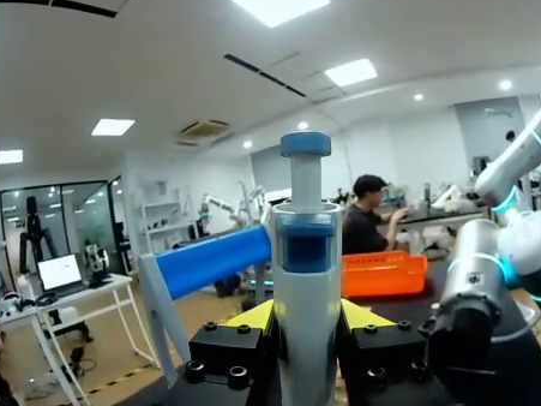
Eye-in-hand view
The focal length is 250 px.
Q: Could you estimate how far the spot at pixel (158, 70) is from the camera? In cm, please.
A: Roughly 228.6 cm from the viewpoint.
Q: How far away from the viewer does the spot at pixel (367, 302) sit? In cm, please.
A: Roughly 61.5 cm.
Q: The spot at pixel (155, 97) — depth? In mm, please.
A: 2838 mm or so.
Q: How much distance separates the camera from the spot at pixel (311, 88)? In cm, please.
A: It's 343.4 cm away.
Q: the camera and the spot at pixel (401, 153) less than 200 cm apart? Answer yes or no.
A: No.
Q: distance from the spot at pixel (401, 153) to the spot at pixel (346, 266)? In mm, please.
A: They're about 4880 mm apart.
